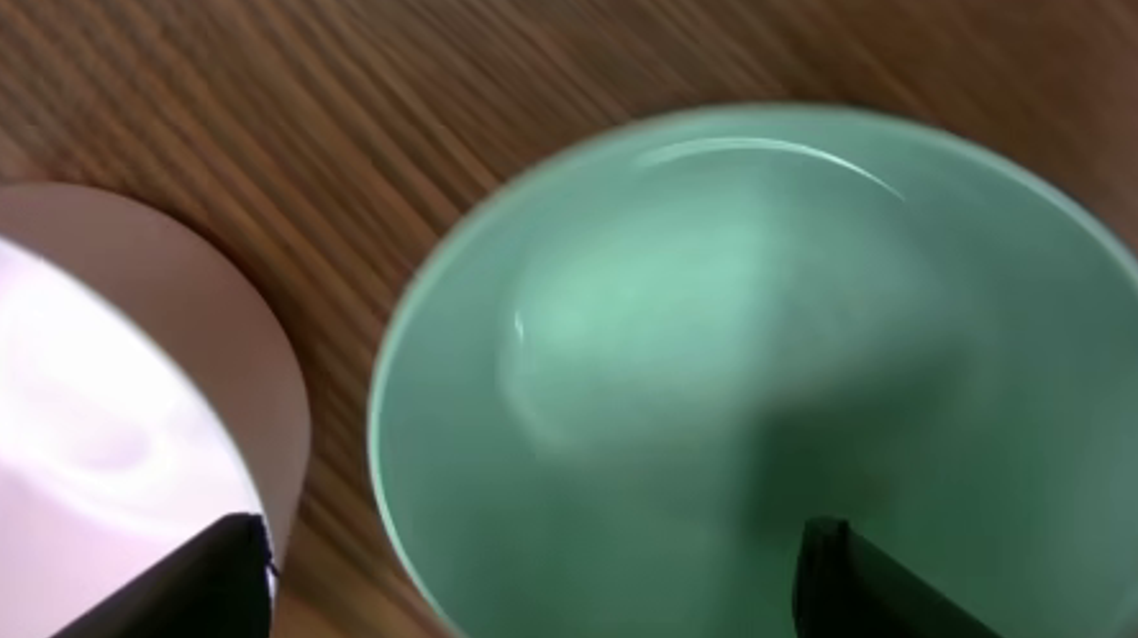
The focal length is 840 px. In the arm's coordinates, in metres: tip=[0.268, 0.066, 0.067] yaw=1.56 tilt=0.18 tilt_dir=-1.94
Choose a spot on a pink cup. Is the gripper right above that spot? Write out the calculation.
Pink cup: at (8, 375)
Spot straight below the gripper: (600, 282)
Error right in the picture ≈ -0.143 m
Error up in the picture ≈ -0.037 m
Picture right, in the arm's axes = (cos(yaw), sin(yaw)) = (cos(1.56), sin(1.56)) = (0.011, 1.000)
Picture up, in the arm's axes = (-sin(yaw), cos(yaw)) = (-1.000, 0.011)
Move = error right · picture right + error up · picture up = -0.143 · (0.011, 1.000) + (-0.037) · (-1.000, 0.011) = (0.035, -0.143) m
Target = tip + move = (0.268, 0.066) + (0.035, -0.143) = (0.303, -0.077) m
Length of the move = √(0.035² + (-0.143)²) = 0.147 m
Lined up (within 0.02 m)? 0.147 ≥ 0.02, so no
